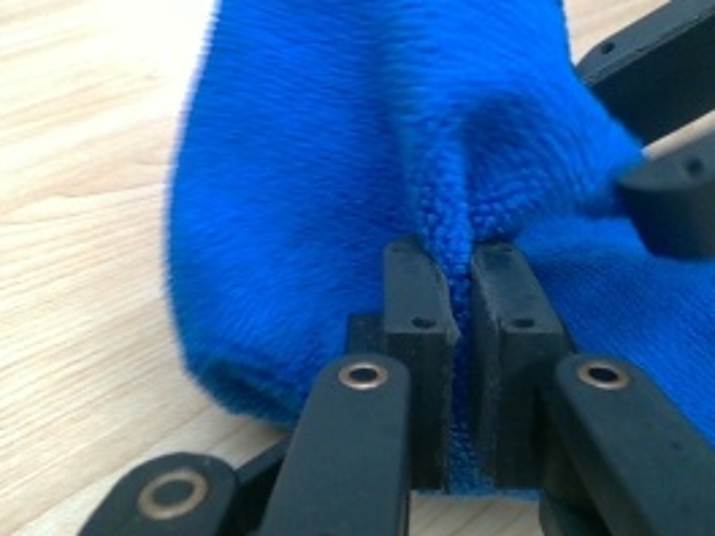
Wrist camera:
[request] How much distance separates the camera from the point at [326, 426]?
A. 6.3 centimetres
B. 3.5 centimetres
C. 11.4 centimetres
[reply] A
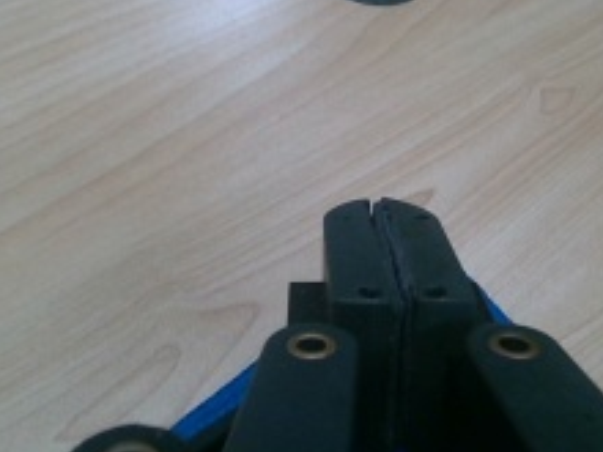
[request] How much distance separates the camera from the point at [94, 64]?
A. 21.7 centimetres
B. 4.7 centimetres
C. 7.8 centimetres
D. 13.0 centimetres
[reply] A
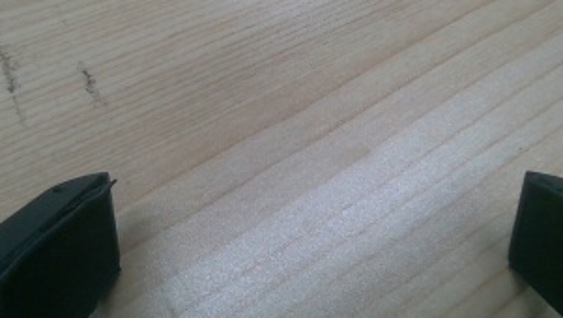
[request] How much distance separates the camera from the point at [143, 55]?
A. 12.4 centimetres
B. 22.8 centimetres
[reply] A
